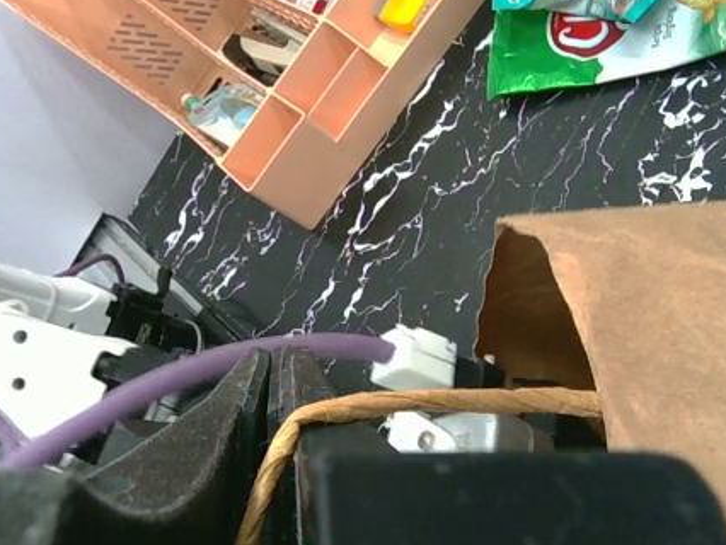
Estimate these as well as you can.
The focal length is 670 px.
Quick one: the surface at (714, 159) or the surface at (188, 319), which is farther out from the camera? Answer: That would be the surface at (188, 319).
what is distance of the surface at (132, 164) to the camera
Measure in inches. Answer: Estimated at 34.3in.
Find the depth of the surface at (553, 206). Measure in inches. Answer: Its depth is about 19.9in.
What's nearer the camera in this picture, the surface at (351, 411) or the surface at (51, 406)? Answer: The surface at (351, 411), it seems.
